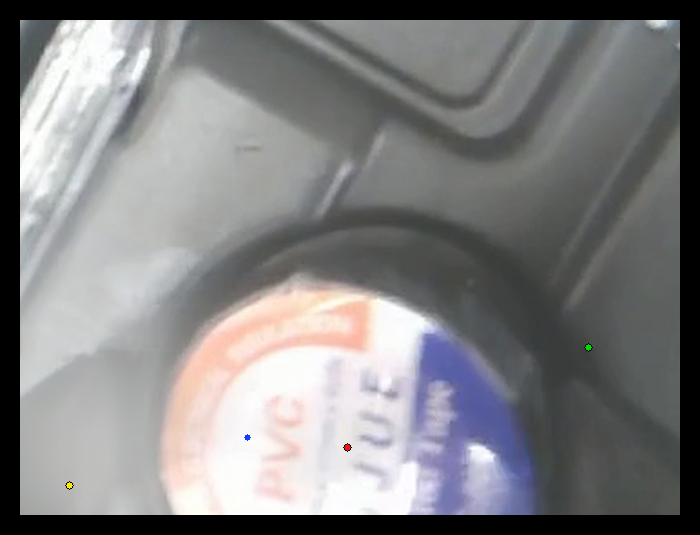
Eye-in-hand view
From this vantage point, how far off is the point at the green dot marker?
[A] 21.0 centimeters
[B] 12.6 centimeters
B
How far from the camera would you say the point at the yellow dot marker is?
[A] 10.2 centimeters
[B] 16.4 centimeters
A
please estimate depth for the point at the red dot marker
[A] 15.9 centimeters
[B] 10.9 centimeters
B
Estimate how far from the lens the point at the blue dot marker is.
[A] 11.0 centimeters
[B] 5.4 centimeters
A
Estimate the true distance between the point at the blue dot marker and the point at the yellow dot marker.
2.1 centimeters.
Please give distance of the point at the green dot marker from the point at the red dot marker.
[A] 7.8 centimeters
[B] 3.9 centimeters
B
